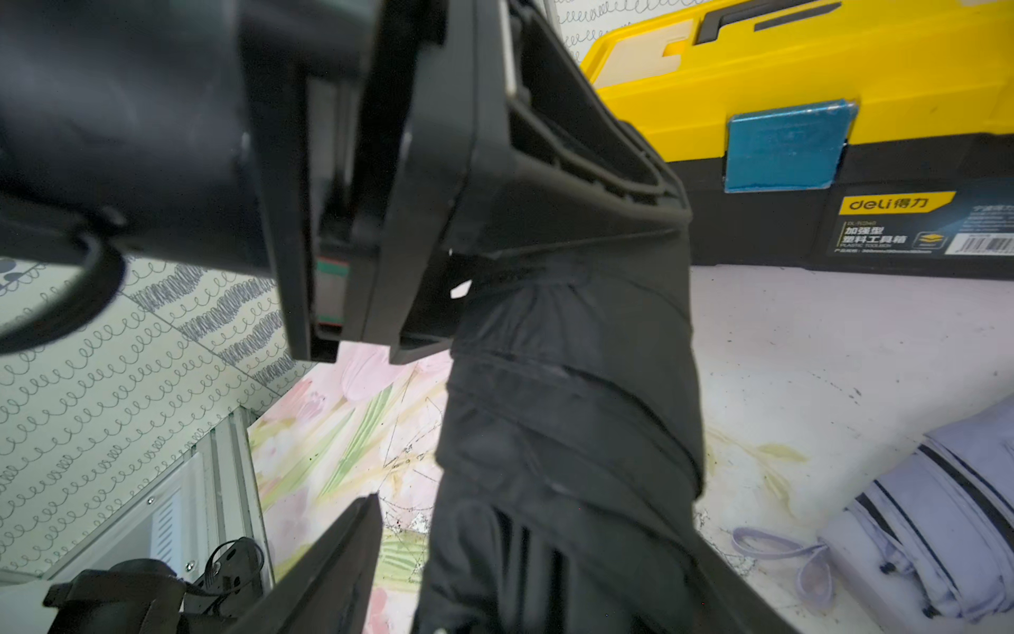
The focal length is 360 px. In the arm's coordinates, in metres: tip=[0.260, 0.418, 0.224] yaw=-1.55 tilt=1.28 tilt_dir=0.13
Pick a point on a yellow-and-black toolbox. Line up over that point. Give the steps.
Yellow-and-black toolbox: at (825, 117)
Spot straight below the gripper: (504, 512)
Offset right in the picture ≈ 0.197 m
Offset up in the picture ≈ 0.206 m
Picture right, in the arm's axes = (cos(yaw), sin(yaw)) = (cos(-1.55), sin(-1.55)) = (0.021, -1.000)
Picture up, in the arm's axes = (-sin(yaw), cos(yaw)) = (1.000, 0.021)
Move = offset right × picture right + offset up × picture up = 0.197 × (0.021, -1.000) + 0.206 × (1.000, 0.021) = (0.210, -0.193) m
New position = tip + move = (0.260, 0.418) + (0.210, -0.193) = (0.470, 0.225) m
Length of the move = √(0.210² + (-0.193)²) = 0.285 m
Lined up before the move (within 0.02 m)? 0.285 ≥ 0.02, so no
